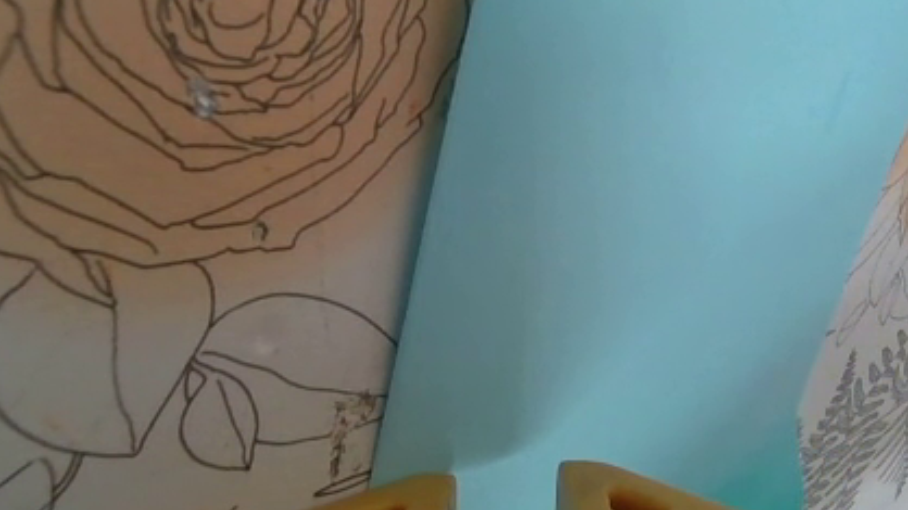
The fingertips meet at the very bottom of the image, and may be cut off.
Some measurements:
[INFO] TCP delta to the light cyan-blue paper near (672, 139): 0.7 inches to the right, 1.4 inches up and 0.7 inches forward
